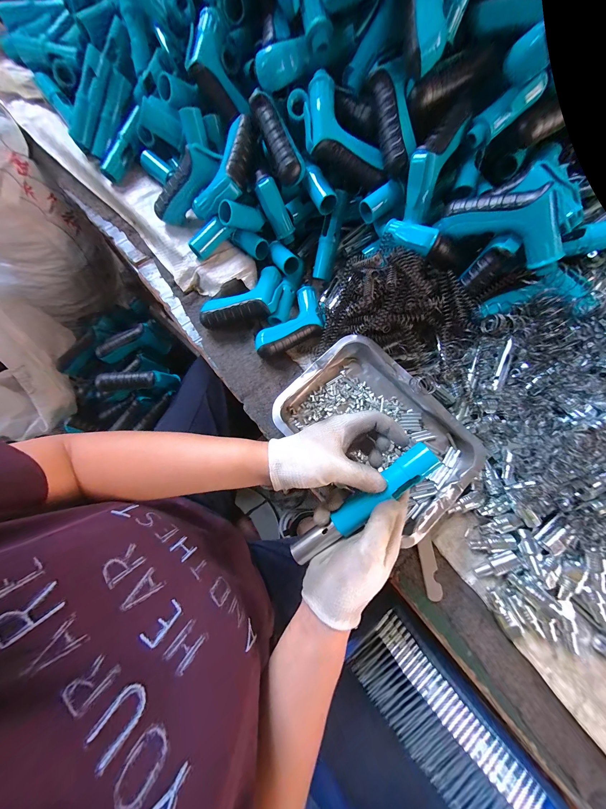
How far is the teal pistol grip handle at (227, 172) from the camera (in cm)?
38.3
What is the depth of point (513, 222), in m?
0.294
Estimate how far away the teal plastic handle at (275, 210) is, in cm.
40.2
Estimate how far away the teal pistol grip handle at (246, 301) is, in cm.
41.8
